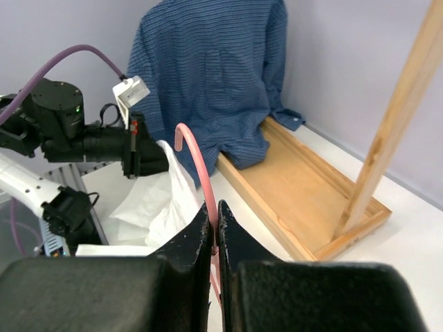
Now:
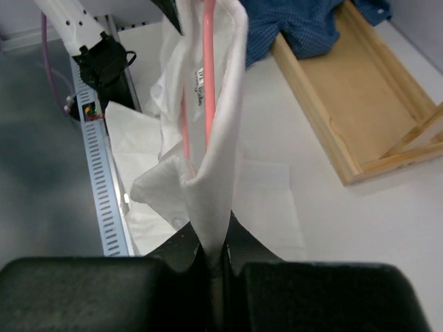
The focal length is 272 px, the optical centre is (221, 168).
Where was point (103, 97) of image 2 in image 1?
[72, 241]
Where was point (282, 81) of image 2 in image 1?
[231, 191]
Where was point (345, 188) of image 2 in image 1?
hidden
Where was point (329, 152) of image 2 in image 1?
[286, 246]
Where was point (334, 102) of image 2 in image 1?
[279, 199]
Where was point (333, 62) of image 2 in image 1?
[270, 166]
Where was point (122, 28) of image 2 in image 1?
[85, 172]
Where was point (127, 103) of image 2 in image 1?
[95, 241]
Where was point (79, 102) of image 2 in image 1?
[47, 249]
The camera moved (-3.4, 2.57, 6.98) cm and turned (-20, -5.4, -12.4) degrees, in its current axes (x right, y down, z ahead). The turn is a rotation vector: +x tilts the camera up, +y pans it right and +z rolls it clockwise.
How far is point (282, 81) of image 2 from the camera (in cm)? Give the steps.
Match in image 1: (231, 191)
Lens distortion: small
With the camera's turn undone = (231, 191) rotated by (20, 5.4, 12.4) degrees = (263, 99)
Parallax in x = 263 - 282 = -19 px
Pixels from centre = 263 - 221 = 42 px
Depth = (focal length * move right - pixels from centre * move ahead) / parallax = (272 * (-3.4) - 42 * 6.98) / (-19) = (-924.8 - 293.16) / (-19) = -1217.96 / (-19) = 64.1 cm
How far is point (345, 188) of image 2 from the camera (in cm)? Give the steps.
Match in image 1: hidden, so can't triangulate
Depth ≈ 51.7 cm
